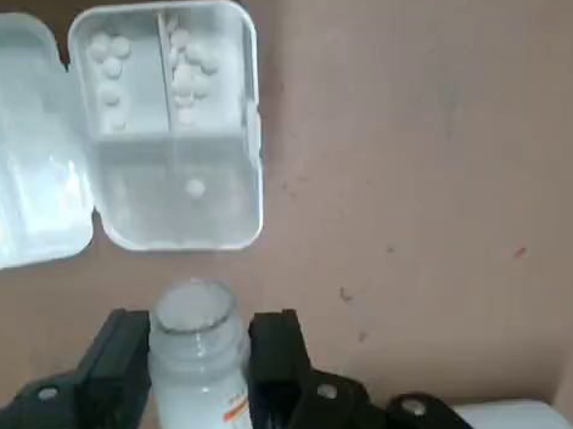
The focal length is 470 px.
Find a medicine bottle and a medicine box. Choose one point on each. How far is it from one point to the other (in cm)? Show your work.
Medicine bottle: at (195, 400), depth ≈ 12.1 cm
Medicine box: at (144, 224), depth ≈ 21.8 cm
Offset across the image ≈ 4.9 cm
Depth offset = 21.8 - 12.1 = 9.7 cm
Total distance = √(offset across the image² + depth offset²) = √(4.9² + 9.7²) = 10.9 cm
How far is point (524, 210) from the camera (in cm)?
25.6
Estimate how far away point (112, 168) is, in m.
0.208
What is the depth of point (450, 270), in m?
0.269
